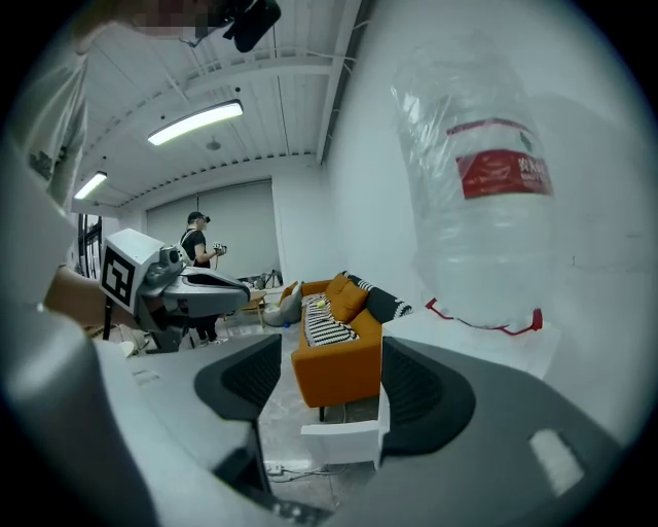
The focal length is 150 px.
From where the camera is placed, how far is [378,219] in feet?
3.729

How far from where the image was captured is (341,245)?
2378 mm

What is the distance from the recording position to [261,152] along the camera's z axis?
8.025 feet

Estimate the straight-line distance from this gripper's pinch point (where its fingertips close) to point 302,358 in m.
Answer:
0.711

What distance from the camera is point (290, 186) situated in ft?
9.134

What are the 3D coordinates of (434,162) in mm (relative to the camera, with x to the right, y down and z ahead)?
(158, -152, 188)

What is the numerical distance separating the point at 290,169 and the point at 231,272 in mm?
2440

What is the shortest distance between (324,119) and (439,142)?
88.43 inches

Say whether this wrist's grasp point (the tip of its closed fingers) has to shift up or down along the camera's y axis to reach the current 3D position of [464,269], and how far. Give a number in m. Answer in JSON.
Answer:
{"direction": "up", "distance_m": 0.042}

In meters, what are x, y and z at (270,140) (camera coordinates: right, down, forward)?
(-1.006, -2.047, 2.151)

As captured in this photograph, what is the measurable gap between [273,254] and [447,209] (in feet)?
10.464

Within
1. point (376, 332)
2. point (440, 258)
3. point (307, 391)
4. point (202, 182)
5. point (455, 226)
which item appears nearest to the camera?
point (455, 226)

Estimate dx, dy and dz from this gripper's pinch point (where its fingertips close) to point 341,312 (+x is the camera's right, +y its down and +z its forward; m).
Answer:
(0.106, 0.391, 1.219)

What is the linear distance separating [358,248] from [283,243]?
5.463 ft

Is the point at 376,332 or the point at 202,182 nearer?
the point at 376,332

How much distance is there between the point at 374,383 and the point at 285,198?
3.009 metres

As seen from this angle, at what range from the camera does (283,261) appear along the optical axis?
286.0 centimetres

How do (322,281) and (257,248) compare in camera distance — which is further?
(257,248)

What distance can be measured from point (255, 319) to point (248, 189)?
2.612 m

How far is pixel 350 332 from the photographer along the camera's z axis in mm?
1085

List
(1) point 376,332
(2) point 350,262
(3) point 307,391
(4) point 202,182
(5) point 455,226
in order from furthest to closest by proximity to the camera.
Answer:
1. (4) point 202,182
2. (2) point 350,262
3. (1) point 376,332
4. (3) point 307,391
5. (5) point 455,226

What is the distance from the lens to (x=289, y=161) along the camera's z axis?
2.740 meters

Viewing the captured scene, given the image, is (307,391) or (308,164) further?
(308,164)

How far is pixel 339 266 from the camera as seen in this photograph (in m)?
2.706

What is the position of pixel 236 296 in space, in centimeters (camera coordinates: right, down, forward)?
(-12.5, 4.7, 18.8)

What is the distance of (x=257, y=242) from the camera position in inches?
119.25

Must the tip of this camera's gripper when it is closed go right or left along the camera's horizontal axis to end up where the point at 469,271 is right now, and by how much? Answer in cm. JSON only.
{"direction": "right", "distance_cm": 20.4}
